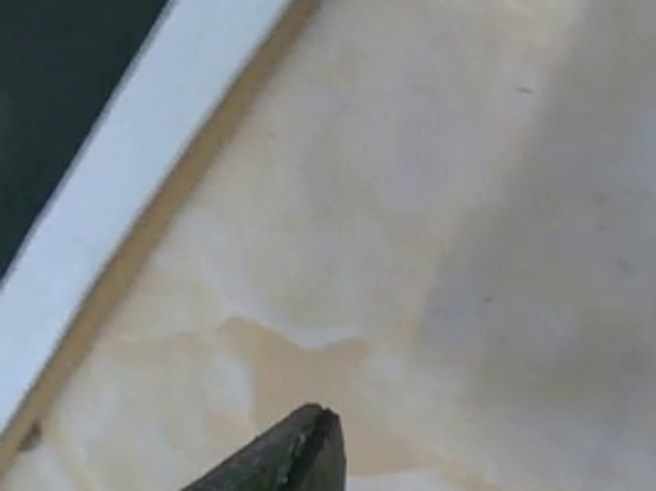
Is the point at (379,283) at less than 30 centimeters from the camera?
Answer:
yes
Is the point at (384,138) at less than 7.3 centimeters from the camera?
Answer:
no
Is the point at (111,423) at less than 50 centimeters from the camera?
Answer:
yes
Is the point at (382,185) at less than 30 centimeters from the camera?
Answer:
yes
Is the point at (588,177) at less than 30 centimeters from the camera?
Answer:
yes
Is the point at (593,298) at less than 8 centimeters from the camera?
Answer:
no
